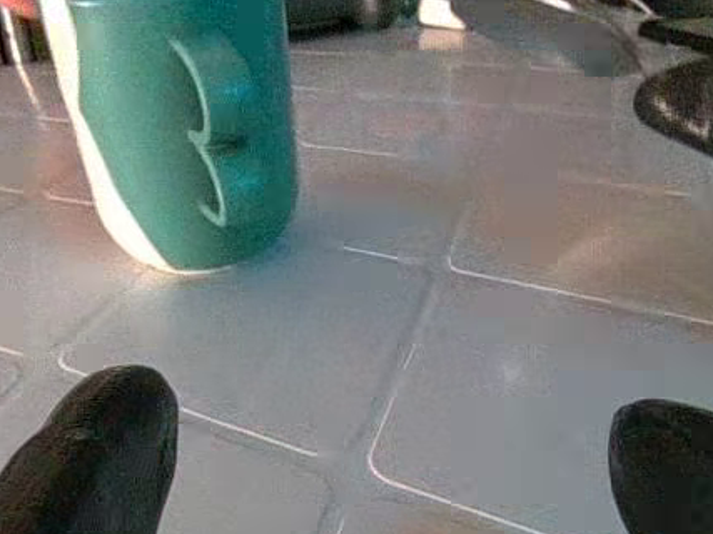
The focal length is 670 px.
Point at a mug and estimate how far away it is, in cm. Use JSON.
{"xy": [171, 60], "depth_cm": 19.2}
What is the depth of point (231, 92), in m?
0.194
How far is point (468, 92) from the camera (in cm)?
44.3
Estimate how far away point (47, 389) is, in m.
0.201
